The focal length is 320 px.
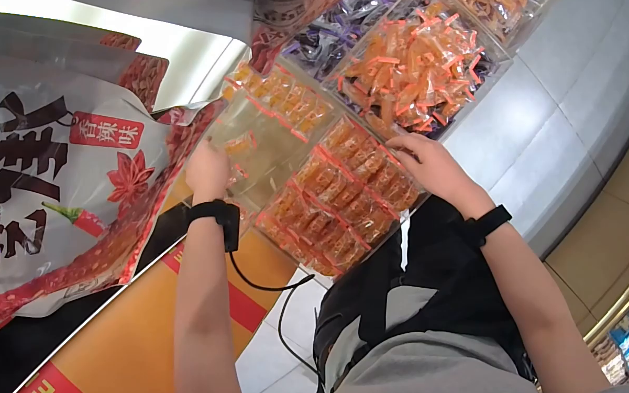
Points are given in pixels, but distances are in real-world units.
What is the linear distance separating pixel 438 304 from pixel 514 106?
41.28 inches

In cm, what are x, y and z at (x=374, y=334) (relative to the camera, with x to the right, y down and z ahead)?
(7.0, 15.7, 34.3)

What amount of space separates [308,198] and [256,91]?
0.676 ft

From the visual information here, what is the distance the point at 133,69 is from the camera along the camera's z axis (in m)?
0.220

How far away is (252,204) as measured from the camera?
672 mm

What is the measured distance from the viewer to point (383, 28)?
44.6 cm

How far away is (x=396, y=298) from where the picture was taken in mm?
382

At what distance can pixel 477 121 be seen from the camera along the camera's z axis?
1.073 m

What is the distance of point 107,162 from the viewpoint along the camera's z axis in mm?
165

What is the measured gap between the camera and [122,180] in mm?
176

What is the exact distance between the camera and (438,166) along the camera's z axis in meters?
0.371

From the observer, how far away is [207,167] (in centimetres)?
43.6

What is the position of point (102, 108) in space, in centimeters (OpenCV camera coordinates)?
(-12.2, -5.4, 15.4)

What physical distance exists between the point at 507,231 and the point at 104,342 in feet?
1.516

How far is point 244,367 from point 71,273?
181.9 cm

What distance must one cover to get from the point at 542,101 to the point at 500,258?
107.8 centimetres

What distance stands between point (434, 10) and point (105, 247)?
0.553 metres

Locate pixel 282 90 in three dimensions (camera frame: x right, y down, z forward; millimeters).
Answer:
(-50, -172, 497)
